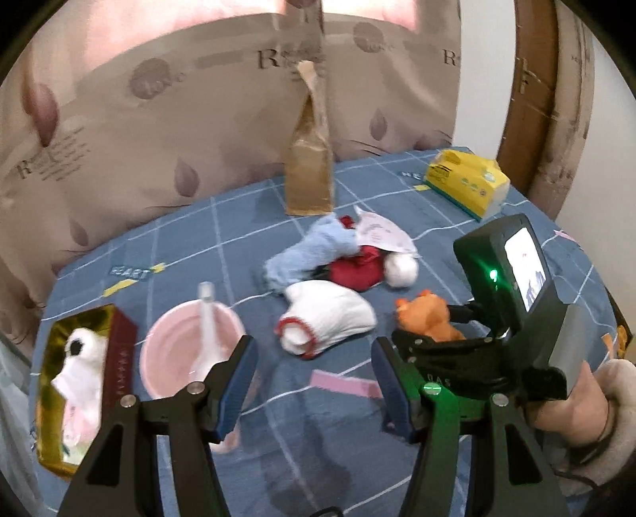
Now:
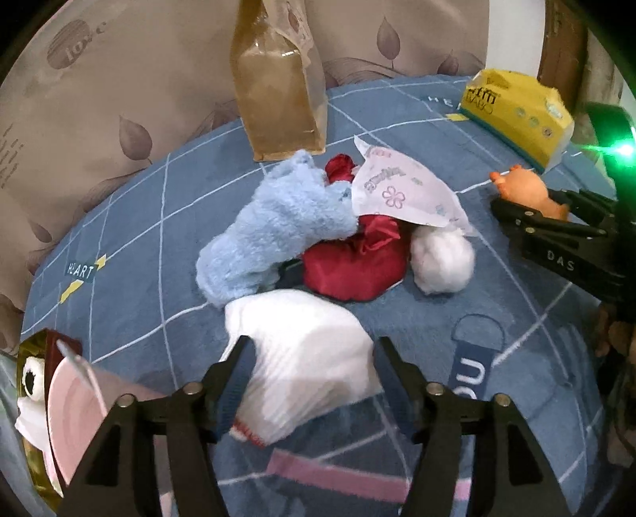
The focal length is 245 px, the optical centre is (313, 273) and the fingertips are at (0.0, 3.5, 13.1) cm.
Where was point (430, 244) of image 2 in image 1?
[394, 261]
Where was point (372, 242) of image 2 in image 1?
[365, 258]
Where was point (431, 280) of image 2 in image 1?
[395, 280]
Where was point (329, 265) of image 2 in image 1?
[343, 269]
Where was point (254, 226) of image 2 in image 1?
[313, 244]
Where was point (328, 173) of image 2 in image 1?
[344, 224]
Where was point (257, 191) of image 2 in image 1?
[313, 230]
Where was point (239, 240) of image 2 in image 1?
[303, 251]
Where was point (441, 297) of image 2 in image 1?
[400, 290]
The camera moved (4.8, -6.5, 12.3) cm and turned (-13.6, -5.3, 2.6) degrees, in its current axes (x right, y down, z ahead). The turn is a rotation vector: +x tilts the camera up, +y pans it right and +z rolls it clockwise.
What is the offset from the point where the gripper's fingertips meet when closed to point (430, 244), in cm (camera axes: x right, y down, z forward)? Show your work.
Match in image 1: (394, 261)
Lens distortion: small
Without the rotation = (394, 261) rotated by (13.6, 5.3, -2.6) degrees = (422, 195)
Parallax in y = 195 − 244 = -49 px
Pixels from centre = 195 − 273 = -78 px
Depth = (focal length × move down − pixels from centre × move ahead) / parallax = (245 × (-6.5) − (-78) × 12.3) / (-49) = (-1592.5 − (-959.4)) / (-49) = -633.1 / (-49) = 12.9 cm
Right of the camera ≈ 6.7 cm
Down from the camera ≈ -1.7 cm
Offset = (right, down, depth) − fingertips = (6.7, -1.7, 12.9) − (0.0, 3.5, 13.1) = (6.7, -5.2, -0.2) cm
Would closing now pinch that exact spot? no
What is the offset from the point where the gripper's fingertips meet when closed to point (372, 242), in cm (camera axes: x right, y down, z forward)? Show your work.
Match in image 1: (365, 258)
Lens distortion: small
Without the rotation = (365, 258) rotated by (13.6, 5.3, -2.6) degrees = (390, 193)
Parallax in y = 193 − 242 = -49 px
Pixels from centre = 193 − 273 = -80 px
Depth = (focal length × move down − pixels from centre × move ahead) / parallax = (245 × (-6.5) − (-80) × 12.3) / (-49) = (-1592.5 − (-984)) / (-49) = -608.5 / (-49) = 12.4 cm
Right of the camera = (x − centre x) × depth / focal length = (372 − 313) × 12.4 / 245 = 3.0 cm
Down from the camera = (y − centre y) × depth / focal length = (242 − 273) × 12.4 / 245 = -1.6 cm
Offset = (right, down, depth) − fingertips = (3.0, -1.6, 12.4) − (0.0, 3.5, 13.1) = (3.0, -5.1, -0.7) cm
Would closing now pinch that exact spot? no
